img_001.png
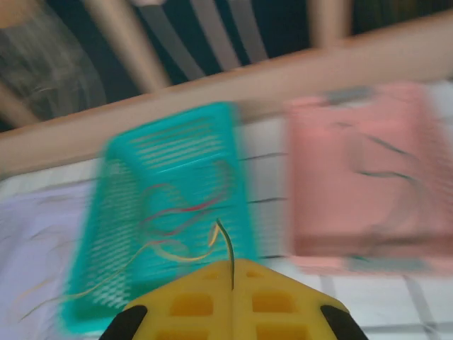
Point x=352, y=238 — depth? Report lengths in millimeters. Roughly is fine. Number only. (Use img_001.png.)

392

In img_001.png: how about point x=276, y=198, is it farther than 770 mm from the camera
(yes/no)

No.

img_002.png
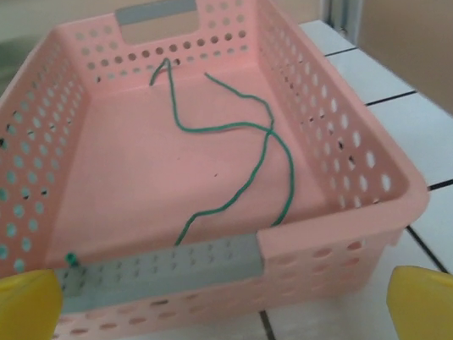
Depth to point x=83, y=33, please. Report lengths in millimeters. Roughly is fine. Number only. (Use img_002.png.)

328

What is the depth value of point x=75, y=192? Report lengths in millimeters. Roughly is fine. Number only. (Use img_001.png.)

633

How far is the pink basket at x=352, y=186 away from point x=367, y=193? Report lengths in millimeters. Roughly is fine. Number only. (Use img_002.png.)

17

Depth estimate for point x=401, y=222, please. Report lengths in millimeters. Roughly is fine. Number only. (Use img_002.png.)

114

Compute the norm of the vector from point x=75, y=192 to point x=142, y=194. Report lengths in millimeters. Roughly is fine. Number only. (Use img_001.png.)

192

